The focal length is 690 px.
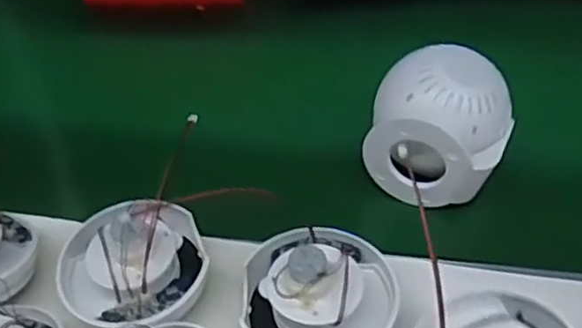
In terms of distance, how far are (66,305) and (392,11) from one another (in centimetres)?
56.3

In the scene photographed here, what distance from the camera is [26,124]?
979mm

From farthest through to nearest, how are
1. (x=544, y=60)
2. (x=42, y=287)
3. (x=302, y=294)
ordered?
(x=544, y=60), (x=42, y=287), (x=302, y=294)

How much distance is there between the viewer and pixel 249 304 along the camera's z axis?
483 millimetres

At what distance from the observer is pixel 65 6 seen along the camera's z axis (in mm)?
980

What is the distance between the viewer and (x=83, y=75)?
103.6 centimetres

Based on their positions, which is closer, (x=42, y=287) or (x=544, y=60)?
(x=42, y=287)

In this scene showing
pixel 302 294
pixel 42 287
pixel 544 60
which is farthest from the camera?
pixel 544 60

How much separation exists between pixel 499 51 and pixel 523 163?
5.69 inches

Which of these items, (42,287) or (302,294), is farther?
(42,287)

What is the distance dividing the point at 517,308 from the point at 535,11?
1.696 feet

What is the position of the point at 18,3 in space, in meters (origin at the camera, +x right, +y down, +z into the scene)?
(-0.362, -0.212, 0.918)

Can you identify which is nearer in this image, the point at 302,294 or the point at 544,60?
the point at 302,294

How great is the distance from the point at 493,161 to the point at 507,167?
38.2 cm

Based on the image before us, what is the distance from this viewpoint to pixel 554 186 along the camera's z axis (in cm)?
89.0

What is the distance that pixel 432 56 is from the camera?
53.8 cm

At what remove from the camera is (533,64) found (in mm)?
877

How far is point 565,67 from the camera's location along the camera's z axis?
869 mm

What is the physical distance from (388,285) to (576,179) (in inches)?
19.84

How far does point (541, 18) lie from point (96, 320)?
0.649 m

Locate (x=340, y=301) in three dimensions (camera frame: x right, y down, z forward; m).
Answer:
(0.031, 0.088, 0.442)

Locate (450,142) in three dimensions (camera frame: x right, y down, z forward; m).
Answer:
(0.115, -0.015, 0.510)

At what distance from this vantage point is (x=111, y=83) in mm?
1077
